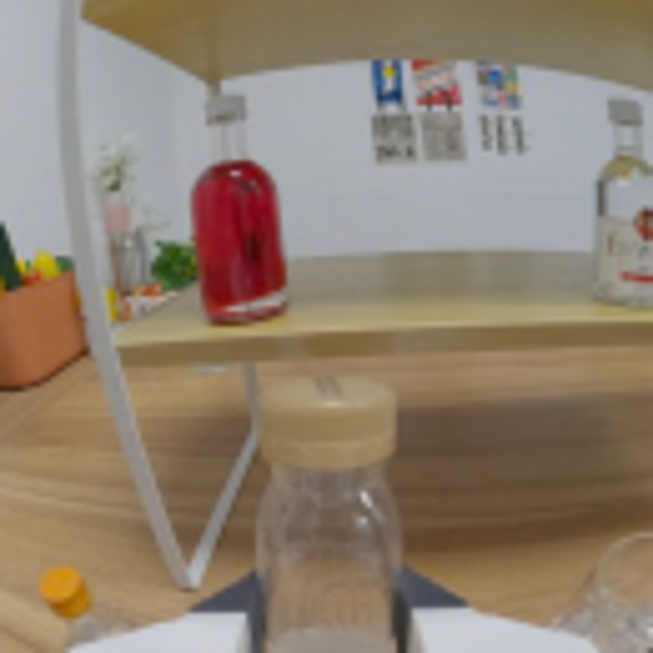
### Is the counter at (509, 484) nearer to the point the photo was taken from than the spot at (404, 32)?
No

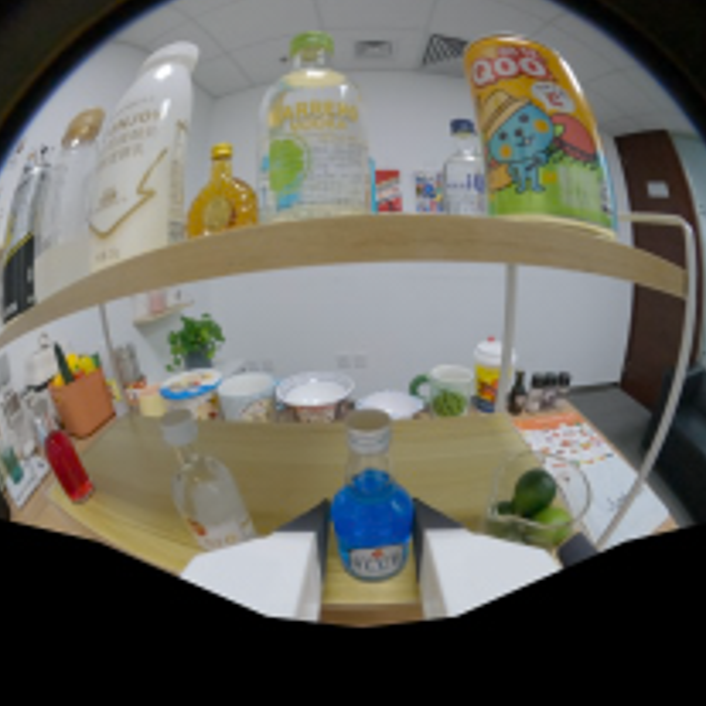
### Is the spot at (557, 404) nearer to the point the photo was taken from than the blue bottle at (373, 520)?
No

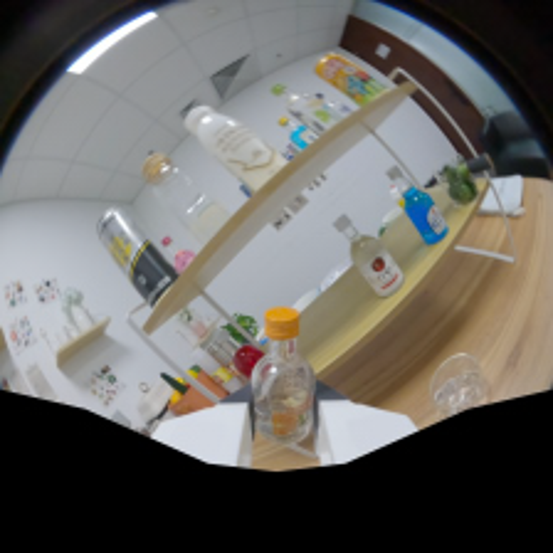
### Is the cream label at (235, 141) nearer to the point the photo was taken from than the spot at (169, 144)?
Yes

